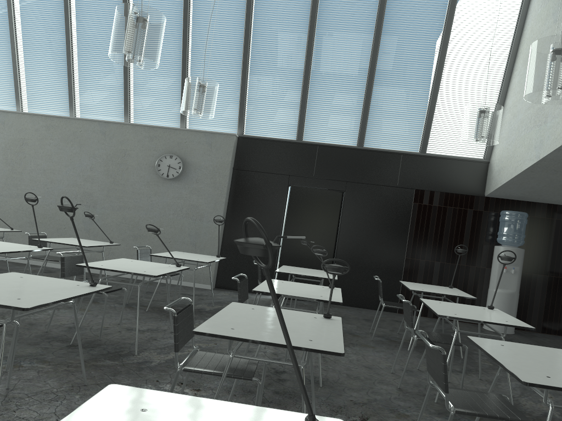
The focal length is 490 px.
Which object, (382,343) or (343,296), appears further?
(343,296)

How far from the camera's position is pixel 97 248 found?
8012 millimetres

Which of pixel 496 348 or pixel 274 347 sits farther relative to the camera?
pixel 274 347

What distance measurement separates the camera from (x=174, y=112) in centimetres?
813

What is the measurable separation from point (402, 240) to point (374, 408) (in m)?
4.58

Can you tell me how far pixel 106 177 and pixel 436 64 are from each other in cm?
553

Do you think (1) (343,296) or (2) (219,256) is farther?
(1) (343,296)

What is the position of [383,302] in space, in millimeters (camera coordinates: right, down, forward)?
(1183, 1062, 5624)

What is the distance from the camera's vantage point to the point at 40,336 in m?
4.10

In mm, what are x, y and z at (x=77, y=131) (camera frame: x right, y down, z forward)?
(-3410, -1330, 8162)

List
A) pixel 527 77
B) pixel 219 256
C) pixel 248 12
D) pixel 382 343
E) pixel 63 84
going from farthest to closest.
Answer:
pixel 63 84 > pixel 248 12 > pixel 219 256 > pixel 382 343 > pixel 527 77

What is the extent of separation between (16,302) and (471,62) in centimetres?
695

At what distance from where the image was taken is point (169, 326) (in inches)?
196

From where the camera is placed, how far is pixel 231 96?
26.1 ft

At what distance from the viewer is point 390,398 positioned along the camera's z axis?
3643mm

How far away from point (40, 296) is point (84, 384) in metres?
0.90

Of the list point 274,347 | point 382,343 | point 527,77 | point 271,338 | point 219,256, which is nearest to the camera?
point 271,338

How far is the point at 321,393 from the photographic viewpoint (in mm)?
3568

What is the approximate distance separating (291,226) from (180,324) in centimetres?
521

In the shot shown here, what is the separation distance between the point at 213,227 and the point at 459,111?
13.9ft

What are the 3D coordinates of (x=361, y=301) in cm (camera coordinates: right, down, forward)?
(128, 145, 774)

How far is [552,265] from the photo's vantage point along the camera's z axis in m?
7.43

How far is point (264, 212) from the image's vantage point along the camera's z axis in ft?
26.1
